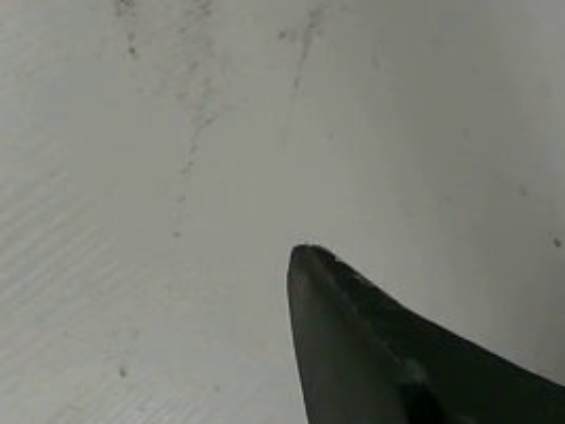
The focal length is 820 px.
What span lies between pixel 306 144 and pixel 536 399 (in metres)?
0.223

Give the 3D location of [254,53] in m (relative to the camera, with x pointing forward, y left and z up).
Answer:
(0.292, 0.010, 0.056)

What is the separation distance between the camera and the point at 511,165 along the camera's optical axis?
39.0cm

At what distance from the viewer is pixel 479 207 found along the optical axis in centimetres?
36.6

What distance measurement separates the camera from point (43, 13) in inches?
9.23

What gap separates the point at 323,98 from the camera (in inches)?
12.30

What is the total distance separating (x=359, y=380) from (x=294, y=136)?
7.94 inches

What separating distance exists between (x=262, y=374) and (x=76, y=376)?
2.65 inches

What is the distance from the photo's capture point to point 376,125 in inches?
12.99

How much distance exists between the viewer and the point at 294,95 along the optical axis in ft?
0.990

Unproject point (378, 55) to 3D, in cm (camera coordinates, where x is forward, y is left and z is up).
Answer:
(34.0, -3.8, 6.3)

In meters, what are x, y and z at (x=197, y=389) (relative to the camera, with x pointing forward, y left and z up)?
(0.249, 0.026, -0.053)

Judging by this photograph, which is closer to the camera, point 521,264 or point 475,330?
point 475,330

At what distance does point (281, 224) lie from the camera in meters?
0.285

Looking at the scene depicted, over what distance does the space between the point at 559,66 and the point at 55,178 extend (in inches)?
11.81

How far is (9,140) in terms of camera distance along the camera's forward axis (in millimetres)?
220

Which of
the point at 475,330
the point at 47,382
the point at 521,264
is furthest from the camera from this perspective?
the point at 521,264

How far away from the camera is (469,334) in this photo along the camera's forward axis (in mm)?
344

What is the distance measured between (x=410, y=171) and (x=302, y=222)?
0.219ft

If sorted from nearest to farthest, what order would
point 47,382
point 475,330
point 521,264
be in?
point 47,382, point 475,330, point 521,264

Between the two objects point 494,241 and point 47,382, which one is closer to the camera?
point 47,382
